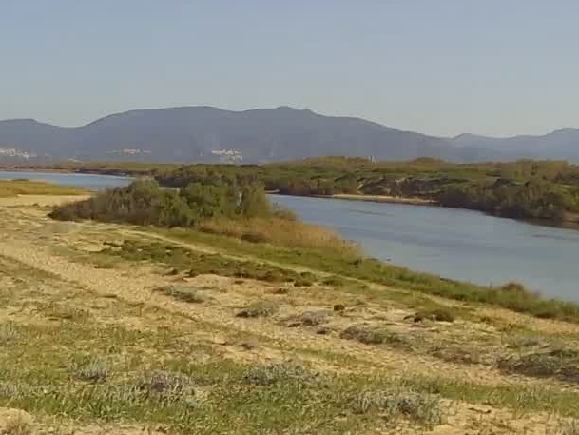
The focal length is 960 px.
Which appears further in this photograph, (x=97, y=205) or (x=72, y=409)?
(x=97, y=205)

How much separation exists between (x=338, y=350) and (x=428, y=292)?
12.4 m

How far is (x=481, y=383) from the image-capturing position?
16675mm

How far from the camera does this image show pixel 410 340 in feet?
67.4

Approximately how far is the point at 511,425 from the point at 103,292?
16.9 m

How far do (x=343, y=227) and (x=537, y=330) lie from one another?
41038 millimetres

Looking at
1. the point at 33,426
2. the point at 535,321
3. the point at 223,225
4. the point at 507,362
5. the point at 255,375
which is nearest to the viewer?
the point at 33,426

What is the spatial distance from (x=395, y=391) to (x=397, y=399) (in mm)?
637

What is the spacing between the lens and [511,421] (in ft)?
38.4

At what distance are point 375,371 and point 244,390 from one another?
18.2 ft

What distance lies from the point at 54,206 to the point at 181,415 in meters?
50.8

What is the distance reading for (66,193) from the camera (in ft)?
240

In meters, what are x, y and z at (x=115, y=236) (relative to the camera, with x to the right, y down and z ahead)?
(-7.87, 0.92, 42.98)

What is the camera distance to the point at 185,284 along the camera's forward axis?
29154 millimetres

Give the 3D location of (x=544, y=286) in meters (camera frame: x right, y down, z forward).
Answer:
(10.55, 2.92, 40.03)

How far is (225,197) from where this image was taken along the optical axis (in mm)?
51692

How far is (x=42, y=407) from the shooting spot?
9.88 m

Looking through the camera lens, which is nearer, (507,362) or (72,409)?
(72,409)

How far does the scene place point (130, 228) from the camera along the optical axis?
46872mm

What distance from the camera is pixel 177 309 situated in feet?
80.0

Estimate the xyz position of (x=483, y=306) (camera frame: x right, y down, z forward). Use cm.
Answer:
(601, 280, 2986)

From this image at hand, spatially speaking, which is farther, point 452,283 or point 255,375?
point 452,283

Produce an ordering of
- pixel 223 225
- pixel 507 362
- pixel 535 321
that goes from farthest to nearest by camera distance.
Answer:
1. pixel 223 225
2. pixel 535 321
3. pixel 507 362
